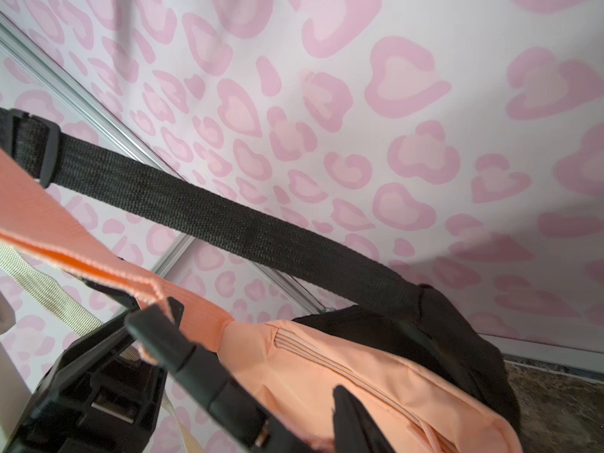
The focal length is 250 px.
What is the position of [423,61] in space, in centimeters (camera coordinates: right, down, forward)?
(9.9, -12.7, 22.0)

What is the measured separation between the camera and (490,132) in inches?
8.72

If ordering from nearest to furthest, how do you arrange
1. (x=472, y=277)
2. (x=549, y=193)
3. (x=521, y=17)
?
(x=521, y=17) → (x=549, y=193) → (x=472, y=277)

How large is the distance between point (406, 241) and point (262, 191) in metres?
0.240

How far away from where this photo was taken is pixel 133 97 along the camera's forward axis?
440mm

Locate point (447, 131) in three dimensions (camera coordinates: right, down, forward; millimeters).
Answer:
(126, -78, 236)

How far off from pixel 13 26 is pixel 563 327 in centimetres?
94.7

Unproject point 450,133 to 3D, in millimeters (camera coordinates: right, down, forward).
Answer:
(128, -76, 235)

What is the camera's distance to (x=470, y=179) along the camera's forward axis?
0.254 meters

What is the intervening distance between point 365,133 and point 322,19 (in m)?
0.108

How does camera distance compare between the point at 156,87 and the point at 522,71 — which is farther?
the point at 156,87

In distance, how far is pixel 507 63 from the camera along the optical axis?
0.622 feet

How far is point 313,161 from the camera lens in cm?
34.5

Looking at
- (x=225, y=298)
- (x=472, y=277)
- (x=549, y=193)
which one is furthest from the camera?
(x=225, y=298)

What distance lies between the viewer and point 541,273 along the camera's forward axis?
28.1 cm

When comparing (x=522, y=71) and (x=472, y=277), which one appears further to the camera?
(x=472, y=277)

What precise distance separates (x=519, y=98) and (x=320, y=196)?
0.226 metres

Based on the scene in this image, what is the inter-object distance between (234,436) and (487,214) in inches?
11.37

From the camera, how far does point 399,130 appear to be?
0.257 metres

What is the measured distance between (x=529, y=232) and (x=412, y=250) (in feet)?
0.381

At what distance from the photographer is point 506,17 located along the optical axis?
17.9 cm

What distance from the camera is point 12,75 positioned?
43.0 cm
